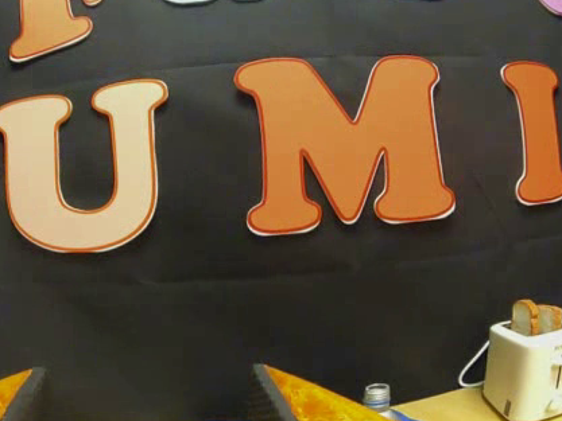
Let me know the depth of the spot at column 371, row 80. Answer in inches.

27.7 in

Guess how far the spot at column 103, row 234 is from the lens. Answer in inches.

25.4 in

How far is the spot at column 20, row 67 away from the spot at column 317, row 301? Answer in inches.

27.7 in

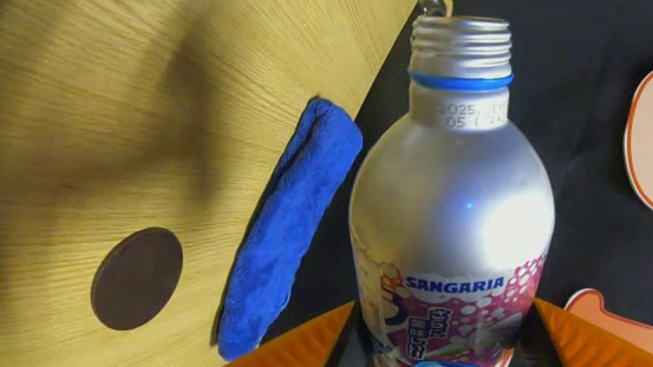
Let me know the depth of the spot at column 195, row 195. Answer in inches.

5.7 in

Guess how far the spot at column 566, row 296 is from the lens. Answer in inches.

14.8 in

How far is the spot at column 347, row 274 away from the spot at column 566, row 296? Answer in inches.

11.1 in

